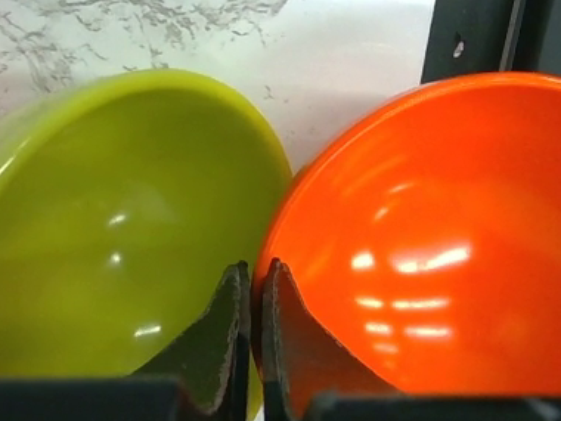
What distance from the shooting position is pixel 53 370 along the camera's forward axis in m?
0.153

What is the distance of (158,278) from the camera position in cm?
16.8

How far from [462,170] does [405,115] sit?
29 millimetres

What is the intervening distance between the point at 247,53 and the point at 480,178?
0.246 ft

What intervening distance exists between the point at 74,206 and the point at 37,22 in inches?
2.12

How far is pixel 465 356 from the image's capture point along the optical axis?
0.554ft

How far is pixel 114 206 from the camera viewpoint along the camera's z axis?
0.159 meters

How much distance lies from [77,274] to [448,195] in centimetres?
10.5

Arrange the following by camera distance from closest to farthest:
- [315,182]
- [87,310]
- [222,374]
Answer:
[222,374]
[315,182]
[87,310]

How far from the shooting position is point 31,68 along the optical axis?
0.534 feet

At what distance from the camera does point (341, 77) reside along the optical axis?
175 millimetres

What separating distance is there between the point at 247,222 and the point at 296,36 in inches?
2.22

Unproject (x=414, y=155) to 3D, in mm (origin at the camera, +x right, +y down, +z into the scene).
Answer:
(35, -14, 152)

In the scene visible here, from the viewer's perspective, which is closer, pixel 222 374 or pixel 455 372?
pixel 222 374

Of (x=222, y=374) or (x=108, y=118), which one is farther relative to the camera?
(x=108, y=118)

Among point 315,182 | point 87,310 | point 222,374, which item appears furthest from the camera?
point 87,310

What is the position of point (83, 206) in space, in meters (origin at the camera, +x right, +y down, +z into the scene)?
(-0.053, -0.001, 0.153)

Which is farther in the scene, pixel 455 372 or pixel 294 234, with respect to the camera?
pixel 455 372

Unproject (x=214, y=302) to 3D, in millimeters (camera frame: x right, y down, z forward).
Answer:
(-13, 18, 114)

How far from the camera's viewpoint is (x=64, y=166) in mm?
143

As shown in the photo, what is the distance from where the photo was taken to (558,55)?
17.9cm

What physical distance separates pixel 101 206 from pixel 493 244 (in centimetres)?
11.1

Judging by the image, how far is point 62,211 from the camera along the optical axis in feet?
0.492
